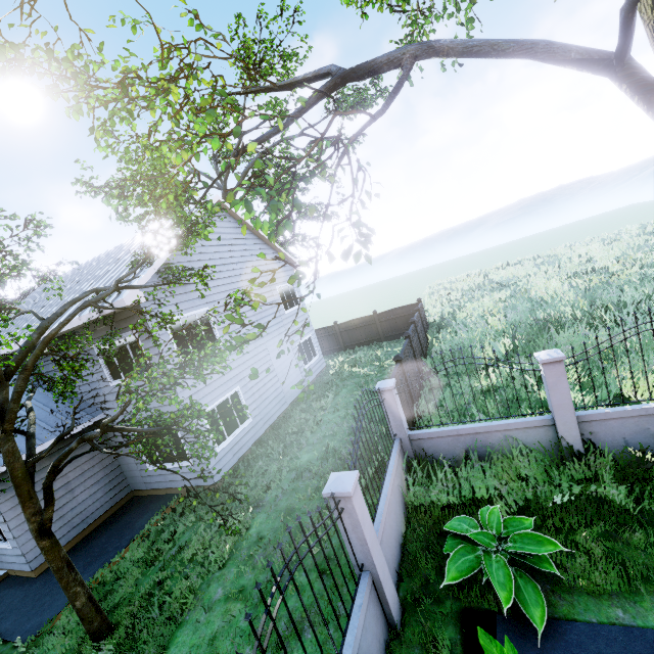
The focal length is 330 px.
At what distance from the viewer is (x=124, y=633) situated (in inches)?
233

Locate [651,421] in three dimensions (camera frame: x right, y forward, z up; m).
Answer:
(5.96, 6.00, -1.74)

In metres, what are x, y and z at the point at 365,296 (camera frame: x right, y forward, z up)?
(6.49, 55.41, 5.11)

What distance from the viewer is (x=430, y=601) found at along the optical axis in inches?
198

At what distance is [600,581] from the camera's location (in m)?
4.58

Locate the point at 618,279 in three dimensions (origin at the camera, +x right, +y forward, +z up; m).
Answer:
(15.42, 17.28, 2.51)

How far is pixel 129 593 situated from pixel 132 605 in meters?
0.55

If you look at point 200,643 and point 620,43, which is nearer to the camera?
point 620,43

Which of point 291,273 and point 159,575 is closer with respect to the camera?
point 159,575

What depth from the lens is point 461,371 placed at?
41.3 feet

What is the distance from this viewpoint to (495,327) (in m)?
15.5

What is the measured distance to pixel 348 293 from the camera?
7425cm

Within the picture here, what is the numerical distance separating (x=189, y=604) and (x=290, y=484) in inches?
130

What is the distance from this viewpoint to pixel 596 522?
17.9 feet

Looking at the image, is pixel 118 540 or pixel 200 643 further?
pixel 118 540

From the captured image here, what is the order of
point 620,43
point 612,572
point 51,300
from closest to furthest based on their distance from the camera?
point 620,43, point 612,572, point 51,300

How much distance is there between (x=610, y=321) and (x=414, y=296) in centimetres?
2528

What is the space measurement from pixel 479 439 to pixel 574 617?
10.2 feet

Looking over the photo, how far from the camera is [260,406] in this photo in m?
12.6

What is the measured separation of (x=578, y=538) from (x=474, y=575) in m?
1.82

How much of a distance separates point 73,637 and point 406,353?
10175 millimetres

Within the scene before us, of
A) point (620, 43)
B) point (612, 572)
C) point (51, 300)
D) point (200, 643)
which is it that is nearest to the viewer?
point (620, 43)

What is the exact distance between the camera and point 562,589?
4.70 meters
